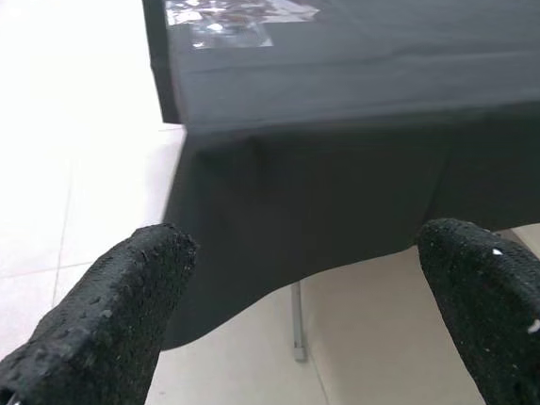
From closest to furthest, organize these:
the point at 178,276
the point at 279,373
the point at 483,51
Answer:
1. the point at 178,276
2. the point at 483,51
3. the point at 279,373

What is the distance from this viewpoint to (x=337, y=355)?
83.2cm

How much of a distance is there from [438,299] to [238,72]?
24.4 cm

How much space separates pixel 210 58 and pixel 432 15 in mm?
249

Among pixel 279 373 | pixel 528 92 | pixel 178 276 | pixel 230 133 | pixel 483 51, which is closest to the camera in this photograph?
pixel 178 276

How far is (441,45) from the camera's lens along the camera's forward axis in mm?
343

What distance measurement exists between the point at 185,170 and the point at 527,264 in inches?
8.03

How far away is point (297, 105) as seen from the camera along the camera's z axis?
0.263 meters

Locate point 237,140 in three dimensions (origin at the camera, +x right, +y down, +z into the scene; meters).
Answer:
(-0.020, -0.039, 0.241)

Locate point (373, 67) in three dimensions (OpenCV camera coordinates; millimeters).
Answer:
(83, -108, 304)

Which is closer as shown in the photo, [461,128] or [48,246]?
[461,128]

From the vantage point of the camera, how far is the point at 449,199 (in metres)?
0.305

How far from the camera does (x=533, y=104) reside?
0.914 feet

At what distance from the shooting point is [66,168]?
3.668ft

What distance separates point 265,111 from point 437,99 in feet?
0.417

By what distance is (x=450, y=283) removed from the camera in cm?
8.5

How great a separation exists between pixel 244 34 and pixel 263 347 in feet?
2.200

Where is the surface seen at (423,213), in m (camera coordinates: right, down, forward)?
(0.125, 0.009, 0.310)

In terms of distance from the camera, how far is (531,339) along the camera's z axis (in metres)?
0.060

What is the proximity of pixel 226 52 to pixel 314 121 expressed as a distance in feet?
0.371

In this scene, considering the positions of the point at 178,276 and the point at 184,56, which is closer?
the point at 178,276

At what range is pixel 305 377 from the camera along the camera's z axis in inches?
31.31

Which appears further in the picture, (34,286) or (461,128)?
(34,286)
